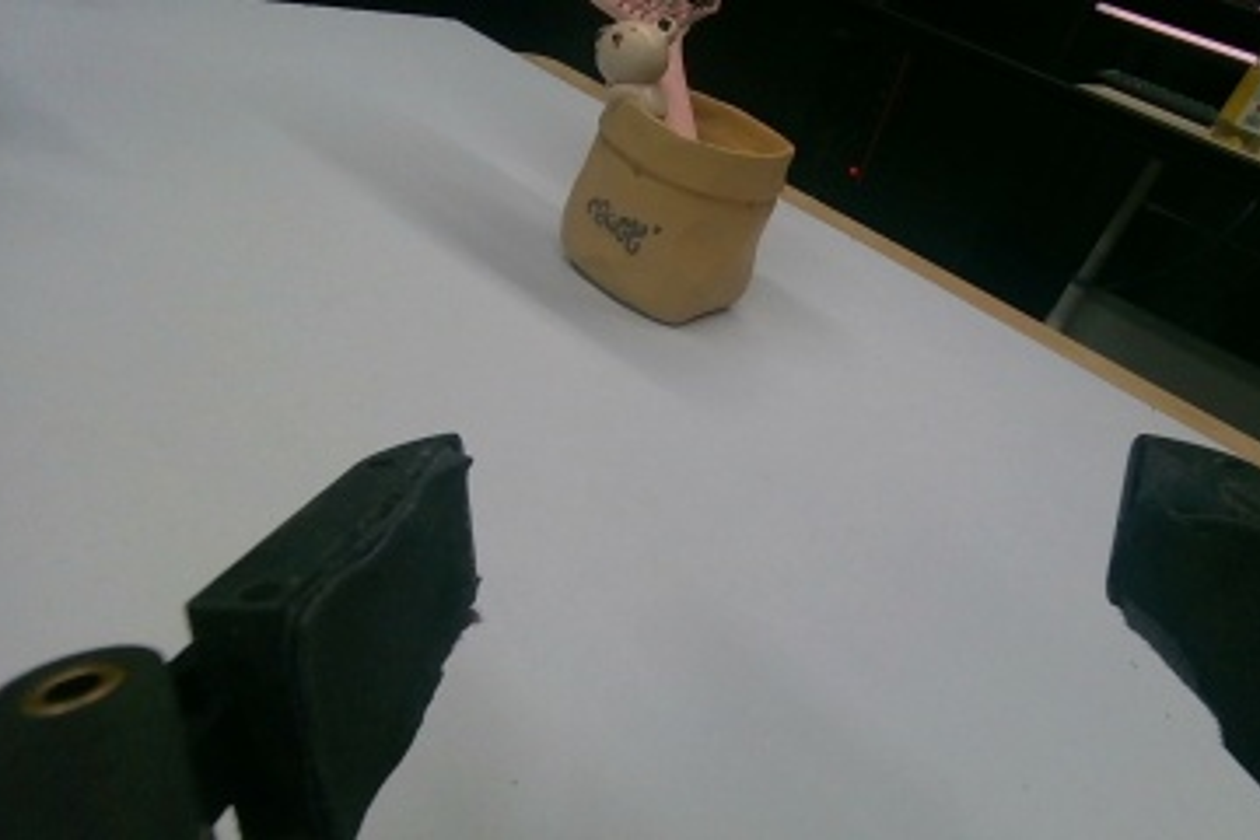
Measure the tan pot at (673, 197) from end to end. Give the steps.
Actual span: about 7.8 cm
Endpoints: (581, 168), (756, 238)
Apparent span = sqrt((756 - 581)^2 + (238 - 168)^2) = 188 px
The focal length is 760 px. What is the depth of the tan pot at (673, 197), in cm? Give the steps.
Distance from the camera = focal length * actual span / apparent span = 760 * 7.8 / 188 = 31.5 cm
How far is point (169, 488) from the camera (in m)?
0.18
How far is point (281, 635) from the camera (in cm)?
5.7
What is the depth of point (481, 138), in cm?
43.4
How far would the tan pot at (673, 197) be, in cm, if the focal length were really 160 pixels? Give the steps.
Distance from the camera = focal length * actual span / apparent span = 160 * 7.8 / 188 = 6.6 cm
